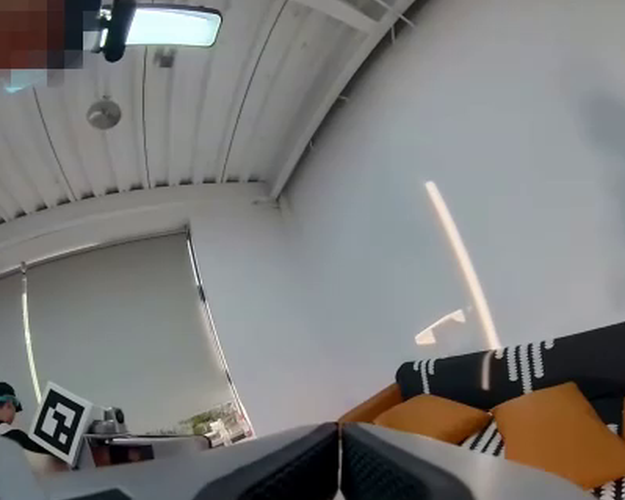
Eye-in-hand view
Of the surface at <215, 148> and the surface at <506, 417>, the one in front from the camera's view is the surface at <506, 417>.
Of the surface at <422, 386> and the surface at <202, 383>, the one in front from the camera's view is the surface at <422, 386>.
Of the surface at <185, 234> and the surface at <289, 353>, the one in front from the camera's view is the surface at <289, 353>.
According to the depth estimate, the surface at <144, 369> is 1.58 m from the camera.
